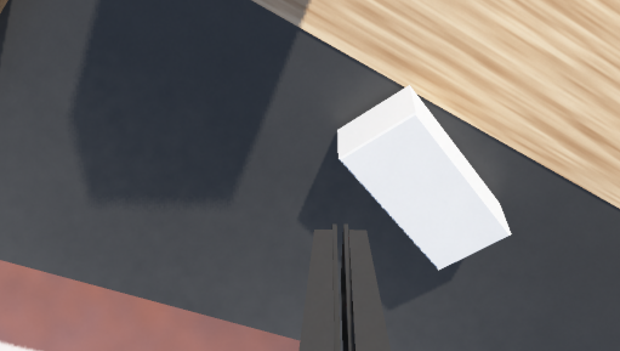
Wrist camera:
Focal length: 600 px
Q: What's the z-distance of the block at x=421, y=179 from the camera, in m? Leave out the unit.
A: 0.286
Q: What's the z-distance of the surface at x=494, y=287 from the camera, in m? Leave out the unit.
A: 0.368
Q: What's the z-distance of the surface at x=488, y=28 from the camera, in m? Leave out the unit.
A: 0.267
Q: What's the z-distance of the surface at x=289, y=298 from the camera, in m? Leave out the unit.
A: 0.377
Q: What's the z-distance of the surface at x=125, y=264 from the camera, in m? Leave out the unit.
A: 0.363
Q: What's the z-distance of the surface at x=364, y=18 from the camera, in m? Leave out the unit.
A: 0.265
